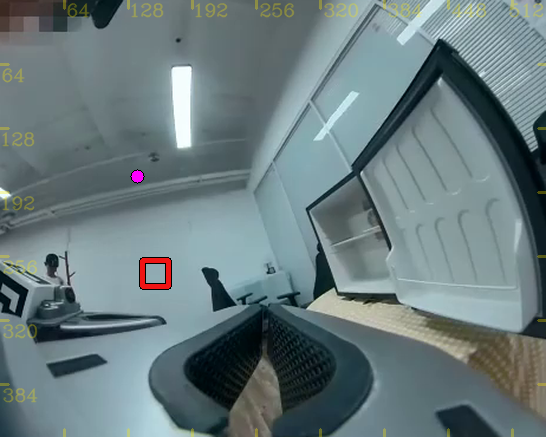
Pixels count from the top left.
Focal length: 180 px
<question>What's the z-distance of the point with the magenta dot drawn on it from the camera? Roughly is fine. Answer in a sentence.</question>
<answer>From the lens, the point with the magenta dot drawn on it is about 9 ft away.</answer>
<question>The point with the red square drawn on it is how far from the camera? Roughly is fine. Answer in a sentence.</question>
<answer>In camera coordinates, the point with the red square drawn on it has a depth of 9 ft.</answer>
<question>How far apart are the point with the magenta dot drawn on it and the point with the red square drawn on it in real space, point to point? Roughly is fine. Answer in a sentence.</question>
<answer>The straight-line distance between the point with the magenta dot drawn on it and the point with the red square drawn on it is 6 ft.</answer>
